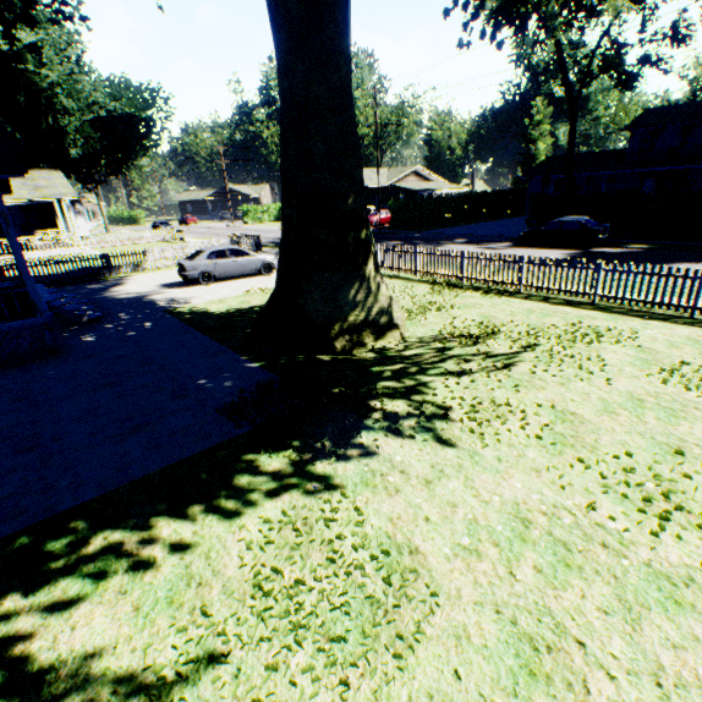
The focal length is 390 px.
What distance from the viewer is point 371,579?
155 inches

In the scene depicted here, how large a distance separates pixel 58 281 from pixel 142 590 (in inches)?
905

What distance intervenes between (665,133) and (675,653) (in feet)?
160

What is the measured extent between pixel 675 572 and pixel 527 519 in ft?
4.53

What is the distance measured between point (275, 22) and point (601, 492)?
10.2 meters

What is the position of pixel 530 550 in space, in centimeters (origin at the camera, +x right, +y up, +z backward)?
(192, -214, -409)

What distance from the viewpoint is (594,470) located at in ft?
17.0

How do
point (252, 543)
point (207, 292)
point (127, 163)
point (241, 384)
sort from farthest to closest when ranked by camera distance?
1. point (127, 163)
2. point (207, 292)
3. point (241, 384)
4. point (252, 543)

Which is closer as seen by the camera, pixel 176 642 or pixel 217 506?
pixel 176 642

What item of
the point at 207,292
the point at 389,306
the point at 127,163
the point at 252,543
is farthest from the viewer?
the point at 127,163

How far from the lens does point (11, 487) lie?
5701 millimetres

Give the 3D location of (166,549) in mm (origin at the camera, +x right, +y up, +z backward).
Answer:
(-2093, -2267, -4462)

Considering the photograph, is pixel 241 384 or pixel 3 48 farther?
pixel 3 48

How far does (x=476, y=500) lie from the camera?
4818mm

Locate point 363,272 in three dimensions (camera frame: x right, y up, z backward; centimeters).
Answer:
(32, 192, -960)

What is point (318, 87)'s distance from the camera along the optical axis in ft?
26.6

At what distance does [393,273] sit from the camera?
18824 mm

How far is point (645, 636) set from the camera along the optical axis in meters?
3.23

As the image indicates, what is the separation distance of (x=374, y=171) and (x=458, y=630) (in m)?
57.4

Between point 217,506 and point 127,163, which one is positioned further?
point 127,163

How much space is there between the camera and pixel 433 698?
2.94 m

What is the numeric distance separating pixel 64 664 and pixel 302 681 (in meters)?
2.11

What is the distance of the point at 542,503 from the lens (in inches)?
185
